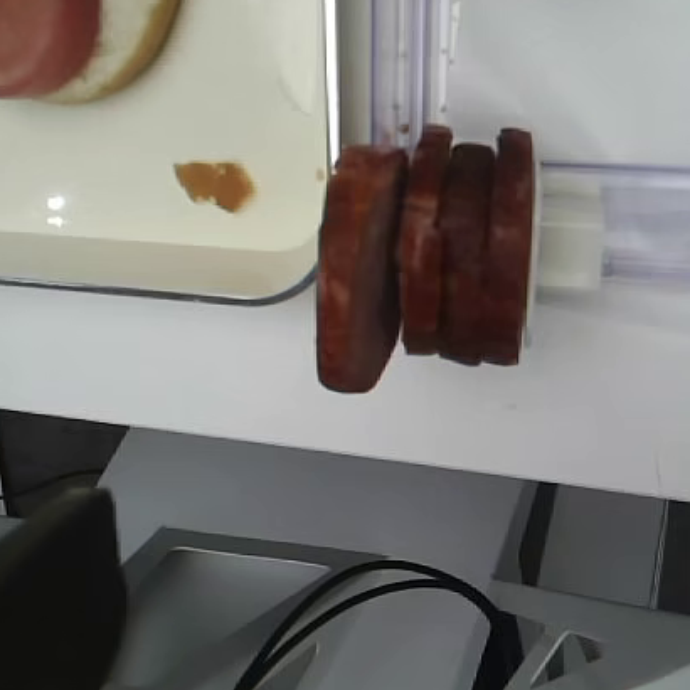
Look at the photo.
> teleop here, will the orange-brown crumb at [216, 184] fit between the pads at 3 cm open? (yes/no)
yes
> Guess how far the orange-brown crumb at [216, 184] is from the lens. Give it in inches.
10.2 in
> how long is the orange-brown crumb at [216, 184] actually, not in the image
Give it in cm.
2.4 cm
